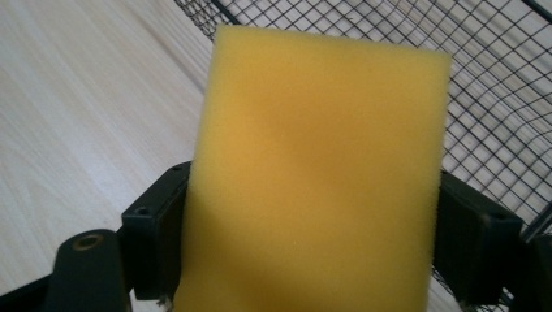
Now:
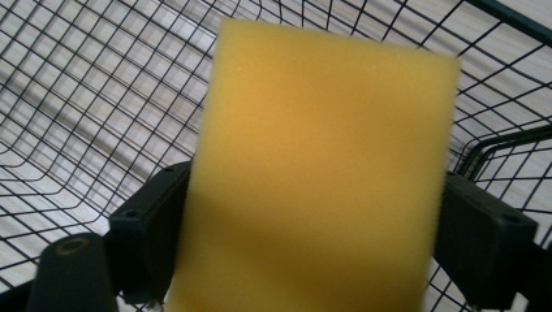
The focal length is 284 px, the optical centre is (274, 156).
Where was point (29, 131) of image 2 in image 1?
hidden
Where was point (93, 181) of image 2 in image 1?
hidden
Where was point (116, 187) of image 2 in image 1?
hidden
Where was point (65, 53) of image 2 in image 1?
hidden
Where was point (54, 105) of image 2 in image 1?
hidden
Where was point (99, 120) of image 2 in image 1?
hidden
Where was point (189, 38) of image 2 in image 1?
hidden
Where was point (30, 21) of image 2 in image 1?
[295, 24]
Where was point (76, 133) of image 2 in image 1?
hidden
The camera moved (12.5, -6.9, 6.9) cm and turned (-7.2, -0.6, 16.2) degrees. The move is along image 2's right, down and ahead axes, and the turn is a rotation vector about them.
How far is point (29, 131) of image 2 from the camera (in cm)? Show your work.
Same point in image 1: hidden, so can't triangulate
Depth by eye ≈ 15.8 cm
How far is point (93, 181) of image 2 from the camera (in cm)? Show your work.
Same point in image 1: hidden, so can't triangulate
Depth by eye ≈ 15.4 cm
